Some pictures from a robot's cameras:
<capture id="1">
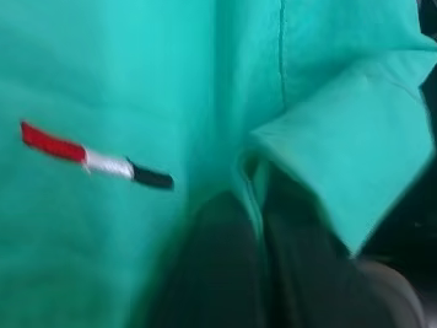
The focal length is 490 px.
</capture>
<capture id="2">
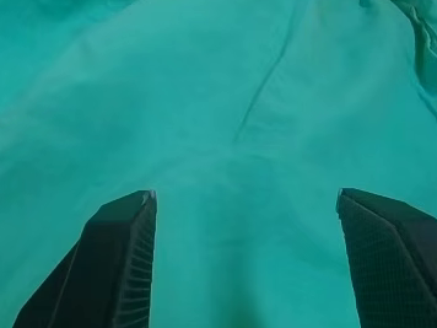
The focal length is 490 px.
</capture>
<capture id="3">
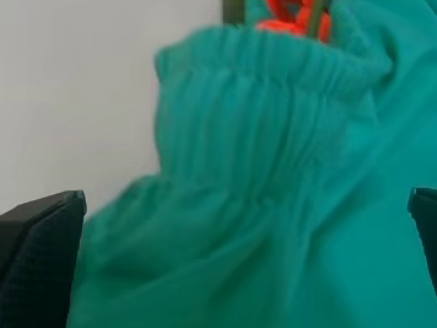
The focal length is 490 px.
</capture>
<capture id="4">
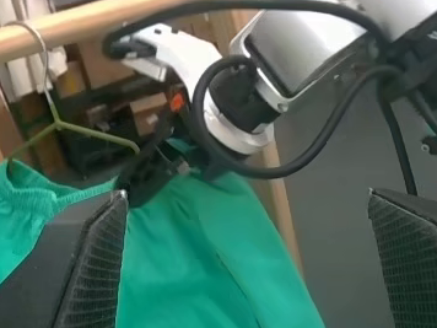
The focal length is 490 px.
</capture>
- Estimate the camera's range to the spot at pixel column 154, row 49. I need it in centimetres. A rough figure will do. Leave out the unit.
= 31
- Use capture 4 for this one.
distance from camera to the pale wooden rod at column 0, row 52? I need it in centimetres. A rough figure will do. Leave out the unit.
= 38
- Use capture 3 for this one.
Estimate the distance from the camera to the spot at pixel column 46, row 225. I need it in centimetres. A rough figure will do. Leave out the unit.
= 8
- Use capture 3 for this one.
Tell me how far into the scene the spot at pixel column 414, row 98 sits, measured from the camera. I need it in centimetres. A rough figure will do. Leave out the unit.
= 17
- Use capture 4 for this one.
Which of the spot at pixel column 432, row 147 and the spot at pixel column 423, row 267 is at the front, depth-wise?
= spot at pixel column 423, row 267
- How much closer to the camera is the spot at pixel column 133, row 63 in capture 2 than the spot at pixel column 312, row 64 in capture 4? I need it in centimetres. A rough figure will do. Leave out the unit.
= 9
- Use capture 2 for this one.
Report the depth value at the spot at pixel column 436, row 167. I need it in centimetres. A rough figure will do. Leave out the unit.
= 19
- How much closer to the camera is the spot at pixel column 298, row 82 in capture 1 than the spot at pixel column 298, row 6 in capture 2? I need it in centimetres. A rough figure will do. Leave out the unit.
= 11
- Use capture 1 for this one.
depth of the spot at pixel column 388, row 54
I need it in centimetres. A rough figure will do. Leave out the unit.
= 11
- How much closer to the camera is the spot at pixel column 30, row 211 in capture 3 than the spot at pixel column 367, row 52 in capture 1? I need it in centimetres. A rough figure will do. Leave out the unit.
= 3
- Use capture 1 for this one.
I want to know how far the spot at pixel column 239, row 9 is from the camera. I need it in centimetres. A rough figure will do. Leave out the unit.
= 11
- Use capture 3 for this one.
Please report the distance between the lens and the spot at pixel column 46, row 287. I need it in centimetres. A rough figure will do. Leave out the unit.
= 8
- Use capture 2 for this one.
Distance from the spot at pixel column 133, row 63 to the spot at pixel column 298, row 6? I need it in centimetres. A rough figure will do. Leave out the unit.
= 9
